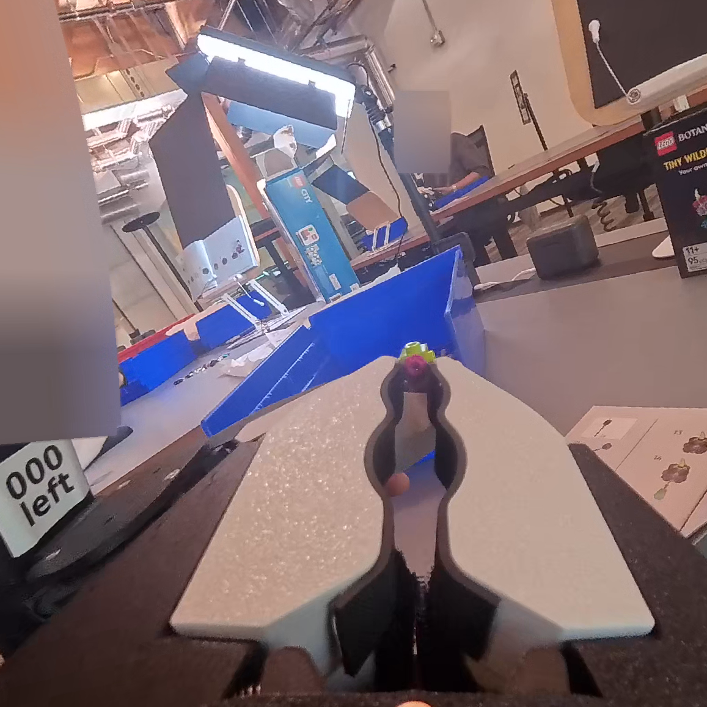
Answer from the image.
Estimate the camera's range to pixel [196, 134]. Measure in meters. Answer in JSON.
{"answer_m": 1.352}
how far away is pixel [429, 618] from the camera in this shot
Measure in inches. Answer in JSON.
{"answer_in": 8.9}
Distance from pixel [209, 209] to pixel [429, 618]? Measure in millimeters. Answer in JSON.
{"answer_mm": 1322}
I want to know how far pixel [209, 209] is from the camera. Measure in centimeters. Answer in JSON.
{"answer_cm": 138.7}
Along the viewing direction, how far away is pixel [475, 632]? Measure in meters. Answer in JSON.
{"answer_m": 0.067}
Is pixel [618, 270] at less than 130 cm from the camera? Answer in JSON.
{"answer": true}
